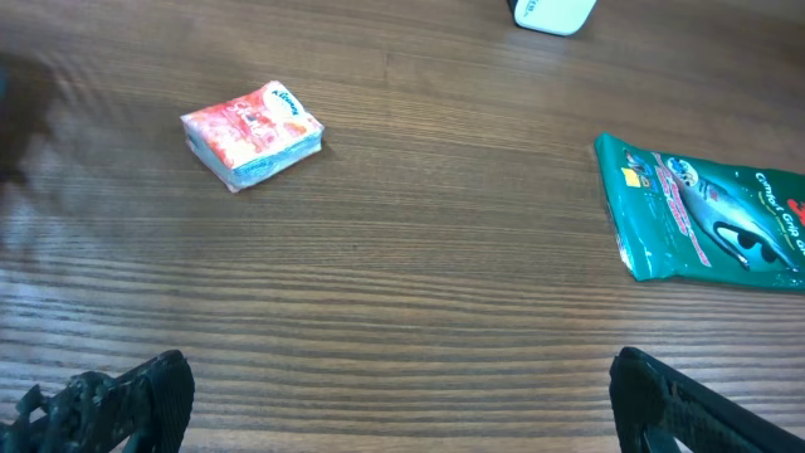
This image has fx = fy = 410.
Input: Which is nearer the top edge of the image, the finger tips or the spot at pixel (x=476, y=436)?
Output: the finger tips
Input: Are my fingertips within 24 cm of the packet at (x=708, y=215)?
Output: no
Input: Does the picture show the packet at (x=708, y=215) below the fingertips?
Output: no
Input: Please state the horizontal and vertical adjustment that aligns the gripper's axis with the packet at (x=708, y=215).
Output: right by 26.5 cm, down by 7.3 cm
